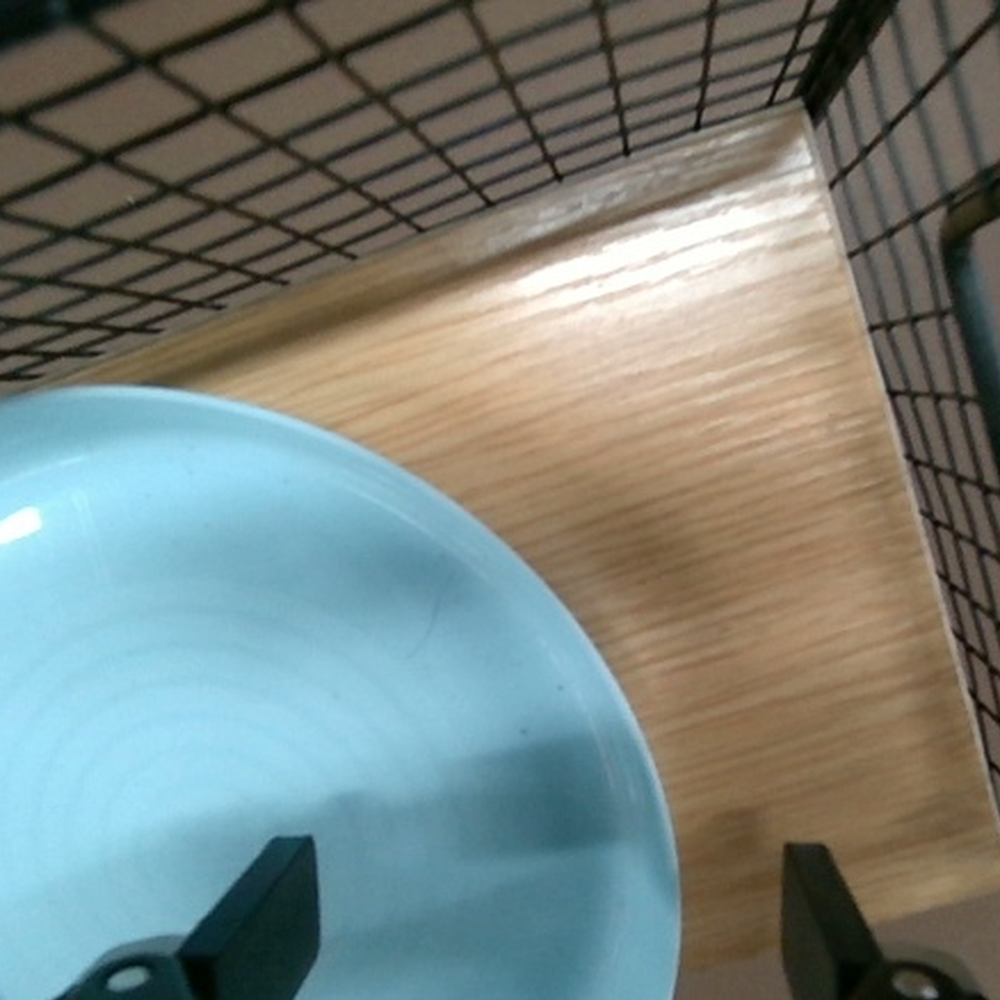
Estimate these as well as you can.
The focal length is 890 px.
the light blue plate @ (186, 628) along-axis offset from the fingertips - 1.0 cm
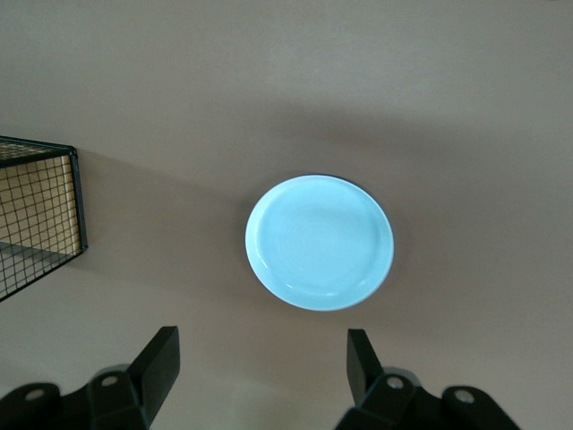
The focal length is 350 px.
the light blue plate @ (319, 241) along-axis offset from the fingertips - 28.7 cm
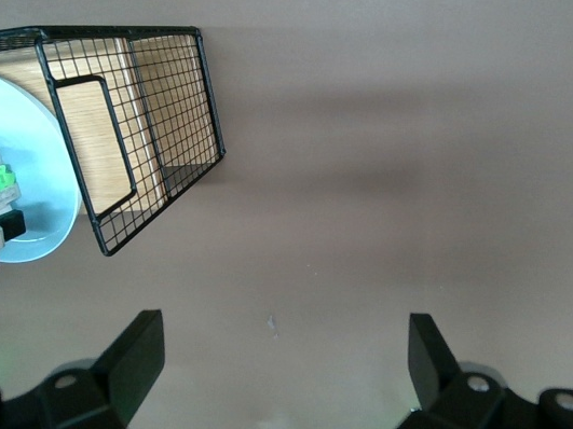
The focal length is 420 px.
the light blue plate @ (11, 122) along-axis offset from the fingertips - 21.6 cm
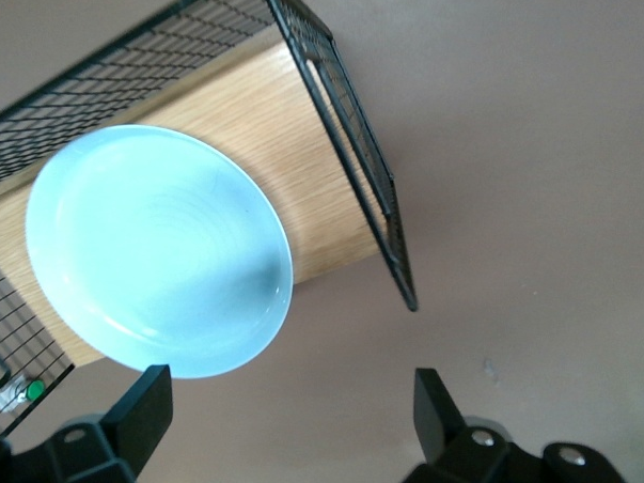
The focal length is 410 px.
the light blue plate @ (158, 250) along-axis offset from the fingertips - 13.4 cm
